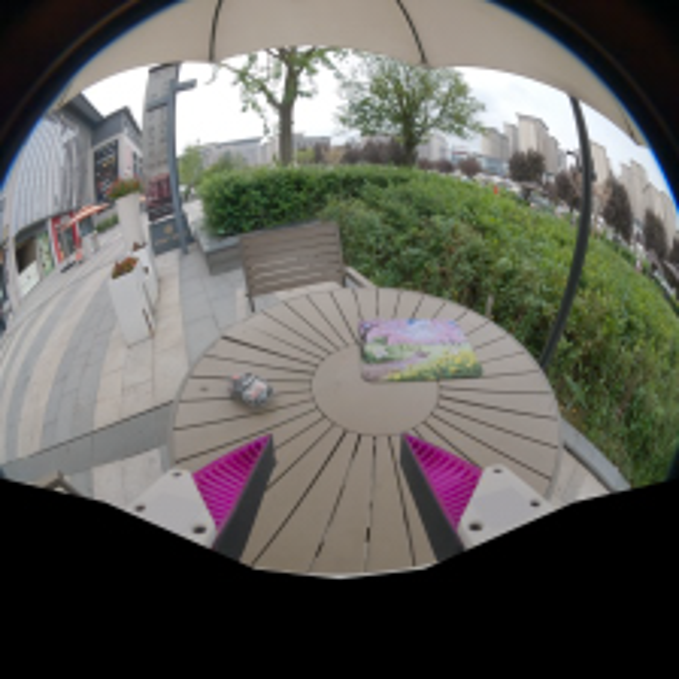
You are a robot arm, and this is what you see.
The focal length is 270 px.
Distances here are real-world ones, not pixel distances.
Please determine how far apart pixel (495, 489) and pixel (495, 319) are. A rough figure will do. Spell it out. One hundred ninety-eight centimetres.
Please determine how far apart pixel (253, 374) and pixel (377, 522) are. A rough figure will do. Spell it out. Thirty-five centimetres.
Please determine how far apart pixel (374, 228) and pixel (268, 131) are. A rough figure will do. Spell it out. Three hundred ninety centimetres.
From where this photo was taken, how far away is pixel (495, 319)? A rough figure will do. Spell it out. One hundred seventy-two centimetres.
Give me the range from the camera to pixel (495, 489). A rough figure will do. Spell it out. Eight centimetres.
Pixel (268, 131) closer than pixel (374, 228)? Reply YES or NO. NO.
